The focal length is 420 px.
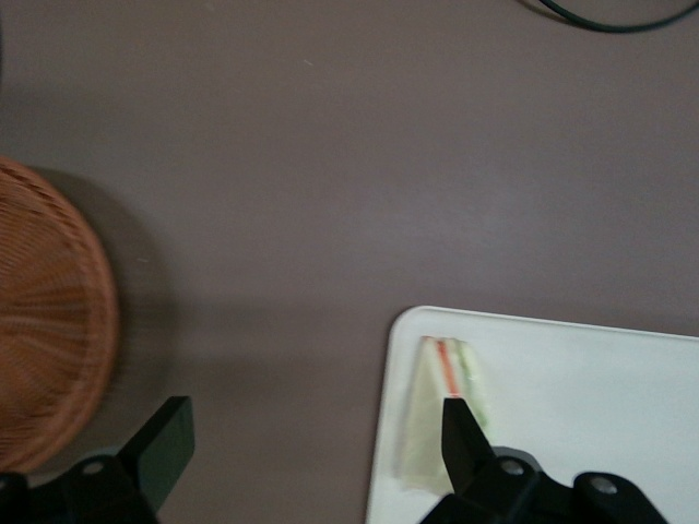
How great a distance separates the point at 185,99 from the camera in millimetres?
409

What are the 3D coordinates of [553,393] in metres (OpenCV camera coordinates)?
(0.204, 0.128, 0.428)

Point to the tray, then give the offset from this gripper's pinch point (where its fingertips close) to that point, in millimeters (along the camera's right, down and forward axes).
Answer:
(590, 415), offset (256, 99, 267)

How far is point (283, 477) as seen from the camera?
422mm

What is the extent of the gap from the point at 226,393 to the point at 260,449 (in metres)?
0.065

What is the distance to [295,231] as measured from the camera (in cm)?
41.7

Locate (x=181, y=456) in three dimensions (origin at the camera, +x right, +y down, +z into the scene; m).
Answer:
(-0.056, 0.063, 0.139)

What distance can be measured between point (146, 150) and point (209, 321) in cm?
17.7

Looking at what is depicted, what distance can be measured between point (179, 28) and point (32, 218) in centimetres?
22.8

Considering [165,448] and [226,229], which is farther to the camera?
[226,229]

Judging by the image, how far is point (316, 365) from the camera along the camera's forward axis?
42.1 centimetres

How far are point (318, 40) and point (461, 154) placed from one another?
0.590 ft

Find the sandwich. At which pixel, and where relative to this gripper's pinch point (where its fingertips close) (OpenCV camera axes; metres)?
(425,426), offset (0.084, 0.105, 0.256)

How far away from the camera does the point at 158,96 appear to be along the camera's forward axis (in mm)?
408

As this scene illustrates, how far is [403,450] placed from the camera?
42.0 cm

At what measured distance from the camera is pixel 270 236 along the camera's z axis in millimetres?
416

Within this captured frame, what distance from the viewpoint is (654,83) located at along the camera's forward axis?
429 mm

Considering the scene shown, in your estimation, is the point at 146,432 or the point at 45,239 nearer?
the point at 146,432

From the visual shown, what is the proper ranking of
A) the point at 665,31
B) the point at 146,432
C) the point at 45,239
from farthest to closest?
the point at 665,31 > the point at 45,239 > the point at 146,432
